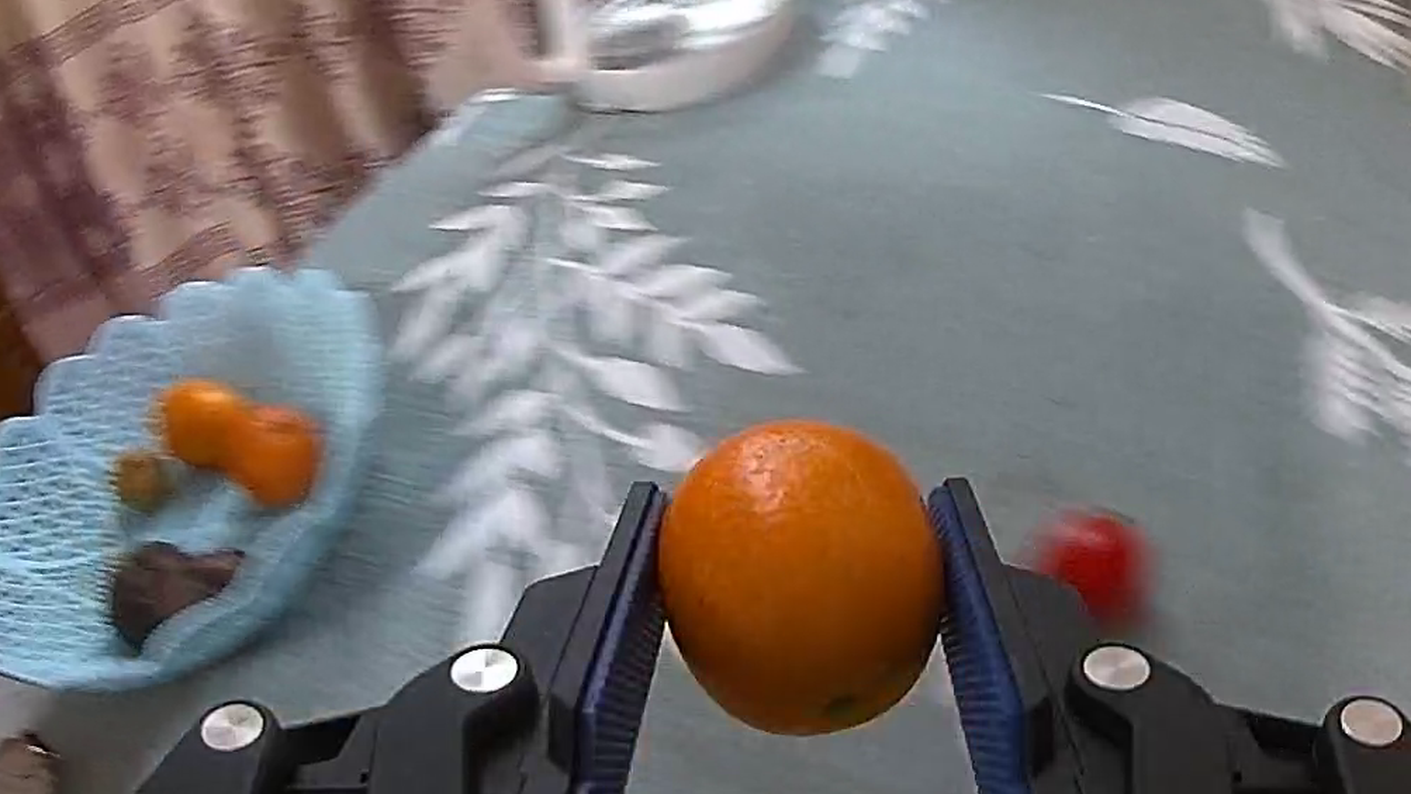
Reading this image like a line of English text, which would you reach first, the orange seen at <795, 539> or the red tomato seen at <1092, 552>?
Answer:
the orange
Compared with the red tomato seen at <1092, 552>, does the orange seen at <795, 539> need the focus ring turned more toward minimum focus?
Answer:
yes
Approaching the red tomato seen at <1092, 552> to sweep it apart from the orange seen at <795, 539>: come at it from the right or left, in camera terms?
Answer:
left
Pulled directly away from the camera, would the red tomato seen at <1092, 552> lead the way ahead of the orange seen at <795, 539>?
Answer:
yes
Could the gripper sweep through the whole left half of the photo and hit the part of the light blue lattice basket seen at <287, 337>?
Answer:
yes
